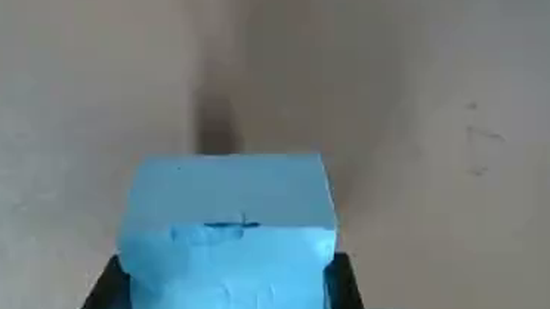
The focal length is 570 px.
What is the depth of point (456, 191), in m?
0.241
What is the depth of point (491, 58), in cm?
23.1
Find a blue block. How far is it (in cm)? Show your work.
Position in the image: (225, 237)
Opposite edges: (132, 290), (323, 290)
Size in the image = 323 - 132 = 191 px
Real size: about 4.4 cm
Depth = focal length * real size / size in the image = 570 * 4.4 / 191 = 13.1 cm
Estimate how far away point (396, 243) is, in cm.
24.4
